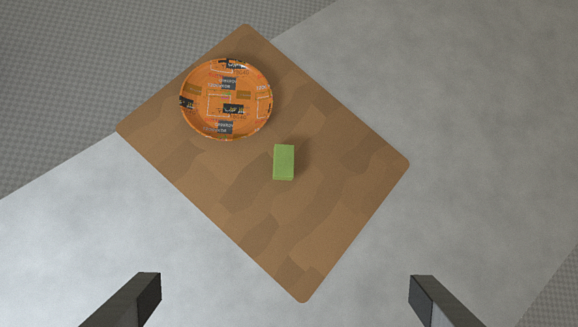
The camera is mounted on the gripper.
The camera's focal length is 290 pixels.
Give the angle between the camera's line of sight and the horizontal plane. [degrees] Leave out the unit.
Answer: 72
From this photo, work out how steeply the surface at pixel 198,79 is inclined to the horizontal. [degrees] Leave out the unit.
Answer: 29
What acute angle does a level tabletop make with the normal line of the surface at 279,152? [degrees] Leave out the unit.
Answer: 90
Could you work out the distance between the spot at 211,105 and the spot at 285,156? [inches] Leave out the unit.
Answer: 5.7
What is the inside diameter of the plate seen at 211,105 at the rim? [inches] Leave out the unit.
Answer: 5.4
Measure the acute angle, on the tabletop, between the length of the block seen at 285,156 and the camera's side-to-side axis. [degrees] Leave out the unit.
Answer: 89
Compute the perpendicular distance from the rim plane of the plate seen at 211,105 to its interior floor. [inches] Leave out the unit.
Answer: 0.6
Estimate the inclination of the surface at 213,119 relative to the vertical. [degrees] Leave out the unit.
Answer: 90
